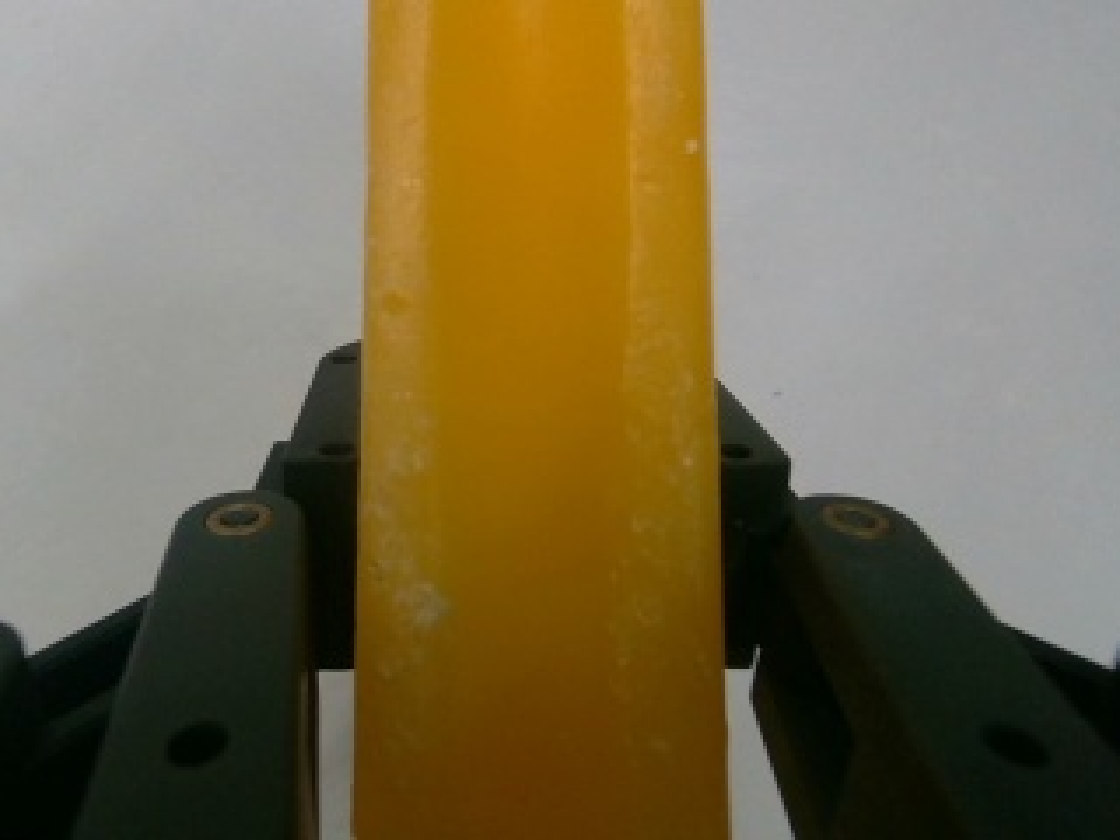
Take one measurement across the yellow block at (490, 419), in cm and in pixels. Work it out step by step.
Actual size ≈ 3.3 cm
Edges: (365, 419), (712, 419)
Size in pixels = 712 - 365 = 347 px
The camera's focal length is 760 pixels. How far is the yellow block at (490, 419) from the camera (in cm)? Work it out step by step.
Depth = focal length * actual size / size in pixels = 760 * 3.3 / 347 = 7.2 cm
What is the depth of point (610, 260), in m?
0.073
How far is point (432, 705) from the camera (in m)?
0.069
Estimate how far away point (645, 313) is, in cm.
7.3
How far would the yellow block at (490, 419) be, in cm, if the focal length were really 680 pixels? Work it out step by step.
Depth = focal length * actual size / size in pixels = 680 * 3.3 / 347 = 6.5 cm
